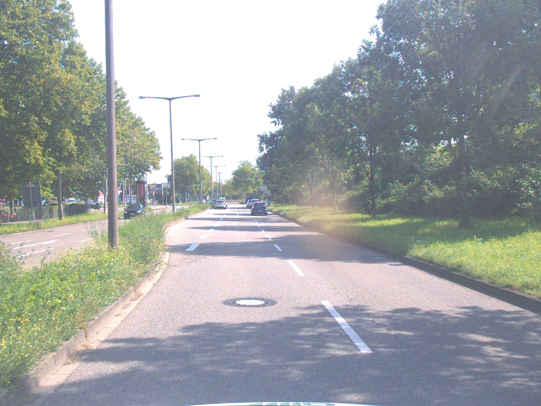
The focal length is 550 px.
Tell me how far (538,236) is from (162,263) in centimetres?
1054

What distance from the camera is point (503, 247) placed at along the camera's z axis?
13.3 m

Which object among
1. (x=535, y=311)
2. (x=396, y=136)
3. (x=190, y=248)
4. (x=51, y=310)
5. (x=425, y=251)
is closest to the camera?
(x=51, y=310)

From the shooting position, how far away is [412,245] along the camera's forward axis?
15148mm

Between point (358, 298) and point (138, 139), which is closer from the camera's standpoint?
point (358, 298)

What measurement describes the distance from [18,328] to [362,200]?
42.1m

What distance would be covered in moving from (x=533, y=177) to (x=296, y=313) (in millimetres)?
19198

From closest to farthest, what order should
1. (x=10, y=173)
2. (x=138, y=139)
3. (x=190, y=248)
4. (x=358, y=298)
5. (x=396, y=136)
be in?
(x=358, y=298) → (x=190, y=248) → (x=396, y=136) → (x=10, y=173) → (x=138, y=139)

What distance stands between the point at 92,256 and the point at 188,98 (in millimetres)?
38857

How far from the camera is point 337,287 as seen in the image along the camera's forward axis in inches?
386

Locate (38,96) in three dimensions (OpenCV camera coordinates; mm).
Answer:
(-13188, -5778, 30870)

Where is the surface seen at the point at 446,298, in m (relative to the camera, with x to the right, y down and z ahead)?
(2.85, 1.48, 8.88)

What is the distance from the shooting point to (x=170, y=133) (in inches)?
1835

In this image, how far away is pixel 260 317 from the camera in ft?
23.6

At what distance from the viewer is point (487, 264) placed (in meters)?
10.5

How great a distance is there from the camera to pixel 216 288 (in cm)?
967

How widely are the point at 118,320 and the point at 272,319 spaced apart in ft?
6.48

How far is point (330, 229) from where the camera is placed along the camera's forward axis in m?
27.4

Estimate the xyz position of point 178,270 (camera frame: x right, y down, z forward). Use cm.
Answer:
(-204, 142, 1206)

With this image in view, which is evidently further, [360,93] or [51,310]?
[360,93]

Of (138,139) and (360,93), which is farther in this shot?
(138,139)

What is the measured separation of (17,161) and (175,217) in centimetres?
1422

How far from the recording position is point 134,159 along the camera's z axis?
204 ft
